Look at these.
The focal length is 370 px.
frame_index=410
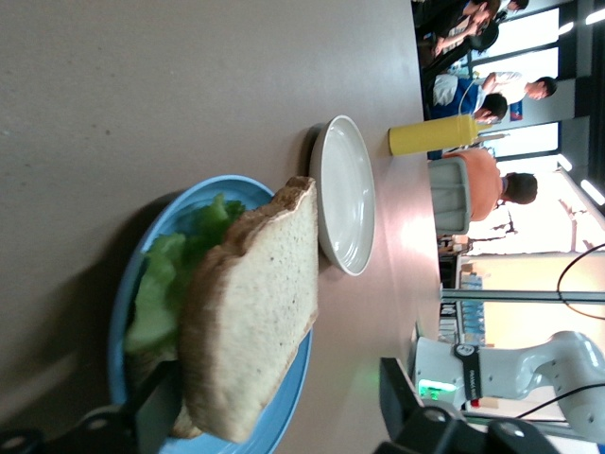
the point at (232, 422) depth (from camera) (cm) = 15.5
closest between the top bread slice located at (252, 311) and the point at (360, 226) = top bread slice located at (252, 311)
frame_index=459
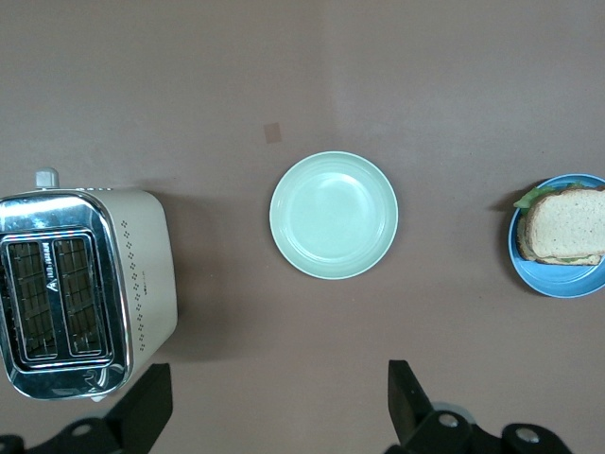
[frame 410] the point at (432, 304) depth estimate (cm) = 130.7
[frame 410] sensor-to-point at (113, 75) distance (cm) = 19.9
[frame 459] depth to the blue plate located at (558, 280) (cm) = 60.0
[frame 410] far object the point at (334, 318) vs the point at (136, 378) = point at (334, 318)
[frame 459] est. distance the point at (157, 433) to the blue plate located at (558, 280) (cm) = 66.4
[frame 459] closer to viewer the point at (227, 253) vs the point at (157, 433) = point at (157, 433)
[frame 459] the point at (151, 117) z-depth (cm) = 57.5
